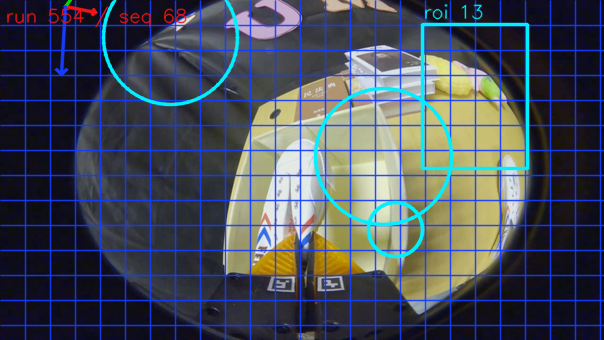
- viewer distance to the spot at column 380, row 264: 7.7 in
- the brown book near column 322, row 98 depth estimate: 15.6 in
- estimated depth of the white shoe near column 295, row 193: 5.8 in
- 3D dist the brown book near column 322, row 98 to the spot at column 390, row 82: 8.5 in
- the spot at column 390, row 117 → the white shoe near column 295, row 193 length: 12.3 in
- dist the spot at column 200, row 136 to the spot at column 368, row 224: 29.5 in
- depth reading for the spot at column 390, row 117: 11.8 in
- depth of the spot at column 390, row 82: 8.8 in
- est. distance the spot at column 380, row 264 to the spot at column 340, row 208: 5.6 in
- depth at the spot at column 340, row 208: 10.9 in
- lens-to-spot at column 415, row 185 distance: 9.0 in
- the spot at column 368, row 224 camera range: 9.3 in
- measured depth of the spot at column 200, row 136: 22.7 in
